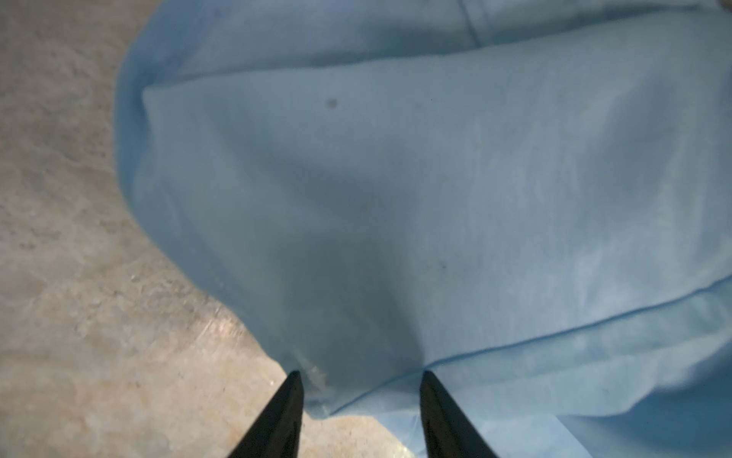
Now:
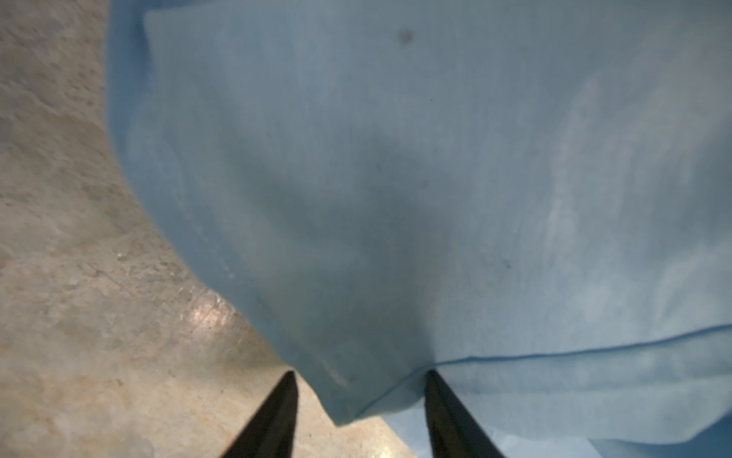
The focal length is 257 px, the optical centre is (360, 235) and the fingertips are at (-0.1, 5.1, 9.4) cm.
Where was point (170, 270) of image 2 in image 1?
[175, 287]
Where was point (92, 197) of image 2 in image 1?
[108, 230]
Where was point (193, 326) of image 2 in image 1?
[197, 334]
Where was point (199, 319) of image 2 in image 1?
[201, 327]
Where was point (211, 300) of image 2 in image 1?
[211, 310]
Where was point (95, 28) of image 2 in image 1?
[105, 95]
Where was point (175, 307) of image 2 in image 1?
[181, 318]
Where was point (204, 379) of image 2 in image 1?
[208, 379]
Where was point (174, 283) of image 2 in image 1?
[178, 297]
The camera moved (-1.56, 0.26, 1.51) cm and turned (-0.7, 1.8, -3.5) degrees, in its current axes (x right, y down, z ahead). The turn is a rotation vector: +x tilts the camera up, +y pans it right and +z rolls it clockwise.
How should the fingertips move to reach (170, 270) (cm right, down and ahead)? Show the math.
Match in image 1: (175, 287)
Lens distortion: small
With the camera's turn undone = (175, 287) rotated by (0.7, -1.8, 3.5) degrees = (160, 273)
Shift in x = 160 − 170 = -10 px
Pixels from centre = 160 − 360 = -200 px
Depth = (focal length × move right − pixels from centre × move ahead) / shift = (257 × (-1.56) − (-200) × 1.51) / (-10) = (-400.92 − (-302)) / (-10) = -98.92 / (-10) = 9.9 cm
Right of the camera = (x − centre x) × depth / focal length = (170 − 360) × 9.9 / 257 = -7.3 cm
Down from the camera = (y − centre y) × depth / focal length = (270 − 235) × 9.9 / 257 = 1.3 cm
From the fingertips = (right, down, depth) − fingertips = (-7.3, 1.3, 9.9) − (-0.1, 5.1, 9.4) = (-7.2, -3.8, 0.5) cm
Would closing now pinch that exact spot? no
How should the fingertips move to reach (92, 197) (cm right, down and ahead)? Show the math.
Match in image 1: (108, 230)
Lens distortion: small, but non-square pixels can throw off triangulation
Depth ≈ 8.6 cm
Right of the camera = (x − centre x) × depth / focal length = (92 − 360) × 8.6 / 257 = -9.0 cm
Down from the camera = (y − centre y) × depth / focal length = (197 − 235) × 8.6 / 257 = -1.3 cm
From the fingertips = (right, down, depth) − fingertips = (-9.0, -1.3, 8.6) − (-0.1, 5.1, 9.4) = (-8.9, -6.4, -0.8) cm
Would closing now pinch that exact spot? no
